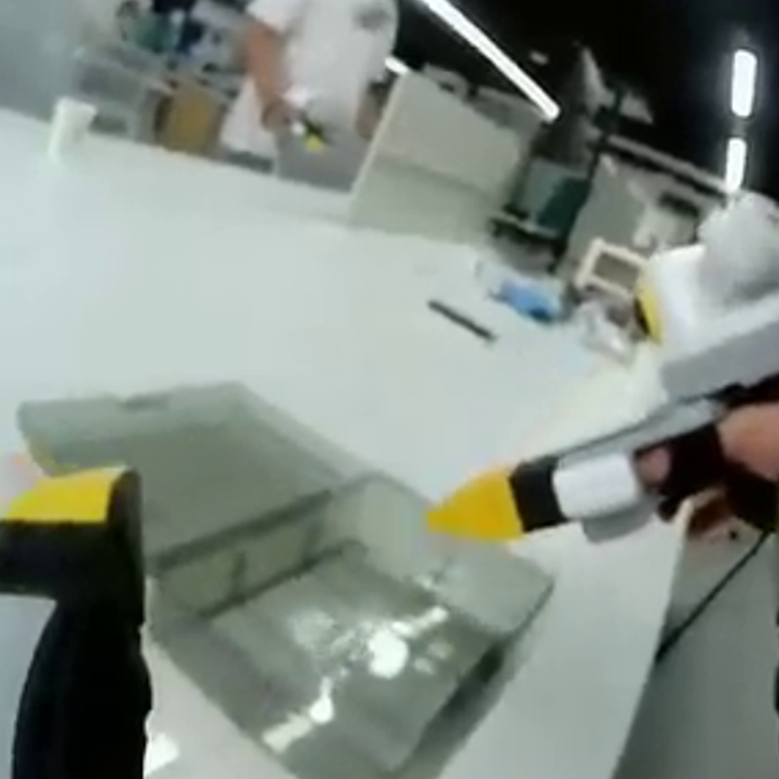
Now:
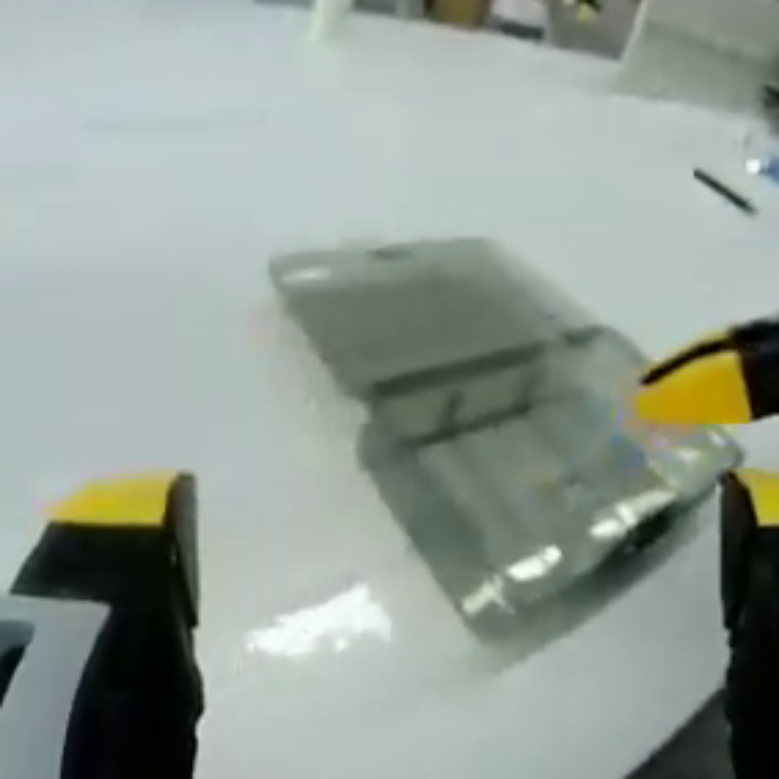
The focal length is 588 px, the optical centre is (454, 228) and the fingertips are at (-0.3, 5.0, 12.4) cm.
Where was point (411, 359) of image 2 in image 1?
[189, 521]
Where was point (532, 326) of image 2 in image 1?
[304, 477]
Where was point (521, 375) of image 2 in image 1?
[301, 531]
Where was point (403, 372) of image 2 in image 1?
[185, 539]
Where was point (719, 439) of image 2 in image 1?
[524, 570]
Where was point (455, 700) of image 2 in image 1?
out of view
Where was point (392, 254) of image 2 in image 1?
[145, 404]
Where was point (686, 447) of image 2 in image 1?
[492, 583]
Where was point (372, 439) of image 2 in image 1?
[161, 611]
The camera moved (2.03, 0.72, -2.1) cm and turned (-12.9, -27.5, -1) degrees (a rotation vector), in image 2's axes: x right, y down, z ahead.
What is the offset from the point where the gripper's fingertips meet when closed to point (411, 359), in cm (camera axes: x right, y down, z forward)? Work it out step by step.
Match in image 1: (189, 521)
Lens distortion: too large to triangulate
Depth ≈ 30.1 cm
Right of the camera = (x - centre x) · depth / focal length = (411 - 454) · 30.1 / 588 = -2.2 cm
Down from the camera = (y - centre y) · depth / focal length = (359 - 228) · 30.1 / 588 = 6.7 cm
From the fingertips = (right, down, depth) - fingertips = (-2.2, 6.7, 30.1) - (-0.3, 5.0, 12.4) = (-1.9, 1.7, 17.7) cm
If I closed now, would that point be between the fingertips? no
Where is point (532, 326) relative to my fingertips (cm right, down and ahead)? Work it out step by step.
Match in image 1: (304, 477)
Lens distortion: too large to triangulate
Depth ≈ 36.6 cm
Right of the camera ≈ 5.0 cm
Down from the camera ≈ 6.2 cm
From the fingertips = (right, down, depth) - fingertips = (5.0, 6.2, 36.6) - (-0.3, 5.0, 12.4) = (5.3, 1.2, 24.2) cm
If I closed now, would that point be between the fingertips? no
